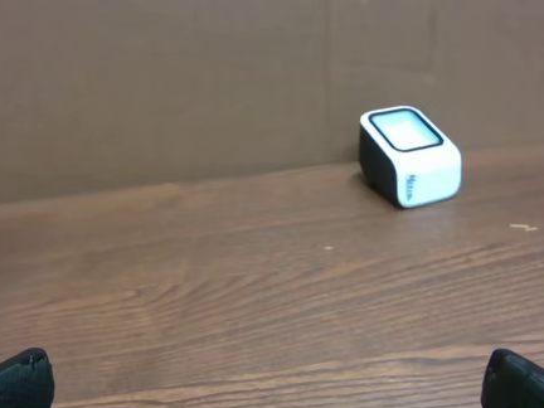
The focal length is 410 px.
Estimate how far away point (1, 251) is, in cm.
47.9
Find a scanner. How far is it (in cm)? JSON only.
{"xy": [409, 156], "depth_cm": 47.2}
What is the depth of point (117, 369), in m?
0.314
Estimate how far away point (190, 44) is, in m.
0.538
